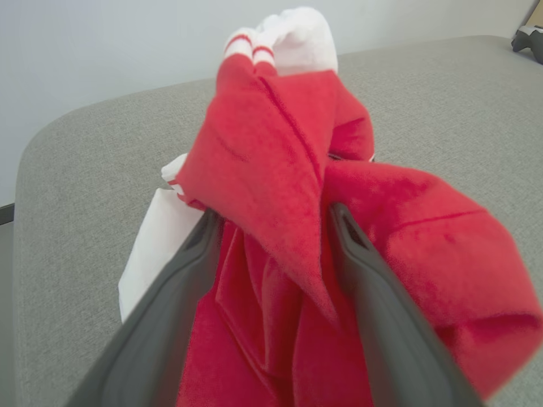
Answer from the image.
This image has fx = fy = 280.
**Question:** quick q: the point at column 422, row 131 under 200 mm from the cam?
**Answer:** nope

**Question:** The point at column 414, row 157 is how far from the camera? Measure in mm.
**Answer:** approx. 248 mm

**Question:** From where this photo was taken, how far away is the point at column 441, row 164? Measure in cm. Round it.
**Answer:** approx. 25 cm

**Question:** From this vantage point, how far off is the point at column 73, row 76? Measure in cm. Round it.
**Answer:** approx. 50 cm

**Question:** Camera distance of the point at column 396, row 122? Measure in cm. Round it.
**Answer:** approx. 28 cm

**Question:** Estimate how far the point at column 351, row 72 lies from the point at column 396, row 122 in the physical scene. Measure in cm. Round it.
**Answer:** approx. 11 cm

